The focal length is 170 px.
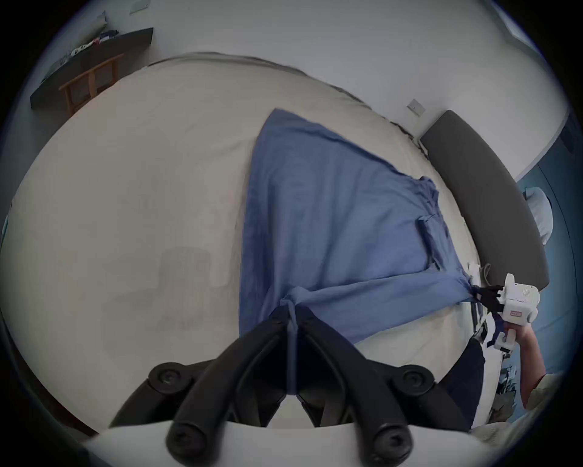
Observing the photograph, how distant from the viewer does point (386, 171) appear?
41.8 cm

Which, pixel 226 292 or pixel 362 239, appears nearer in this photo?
pixel 226 292

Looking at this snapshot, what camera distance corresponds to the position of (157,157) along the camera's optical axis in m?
0.190

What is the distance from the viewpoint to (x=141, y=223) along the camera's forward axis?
149mm

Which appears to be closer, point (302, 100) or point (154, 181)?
point (154, 181)

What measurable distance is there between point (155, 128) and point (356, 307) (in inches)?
17.35

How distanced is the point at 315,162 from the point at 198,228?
0.769 ft

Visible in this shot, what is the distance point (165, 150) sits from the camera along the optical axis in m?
0.201

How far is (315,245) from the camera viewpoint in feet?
0.737

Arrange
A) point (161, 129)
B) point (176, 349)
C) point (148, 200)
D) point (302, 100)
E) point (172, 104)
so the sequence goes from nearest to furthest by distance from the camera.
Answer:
point (176, 349) < point (148, 200) < point (161, 129) < point (172, 104) < point (302, 100)

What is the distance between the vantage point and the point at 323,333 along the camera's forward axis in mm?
72

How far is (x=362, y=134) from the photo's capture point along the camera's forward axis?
1.705 ft

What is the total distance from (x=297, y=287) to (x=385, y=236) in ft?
0.662

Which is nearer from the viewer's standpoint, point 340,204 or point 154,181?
point 154,181

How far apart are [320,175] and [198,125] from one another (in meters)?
0.248

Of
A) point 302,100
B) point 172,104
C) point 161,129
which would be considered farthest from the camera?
point 302,100

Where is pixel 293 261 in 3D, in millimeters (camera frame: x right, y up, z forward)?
(2, -32, 201)

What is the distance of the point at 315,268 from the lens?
0.687 feet

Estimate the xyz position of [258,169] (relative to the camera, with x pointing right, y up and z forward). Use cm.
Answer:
(-5.0, 9.8, 24.5)

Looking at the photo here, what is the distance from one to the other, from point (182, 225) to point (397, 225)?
37.7cm

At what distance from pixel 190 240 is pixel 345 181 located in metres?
0.283

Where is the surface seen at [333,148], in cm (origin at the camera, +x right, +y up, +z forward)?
(9.4, 19.4, 35.4)

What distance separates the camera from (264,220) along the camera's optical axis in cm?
21.1
